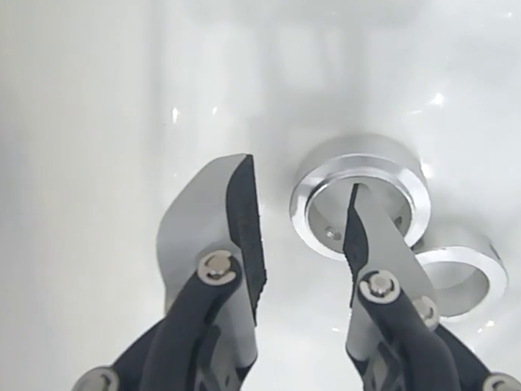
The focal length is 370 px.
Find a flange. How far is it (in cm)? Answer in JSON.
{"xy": [374, 160], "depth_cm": 12.2}
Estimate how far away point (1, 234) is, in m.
0.17
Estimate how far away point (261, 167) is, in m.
0.14
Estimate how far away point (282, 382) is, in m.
0.23
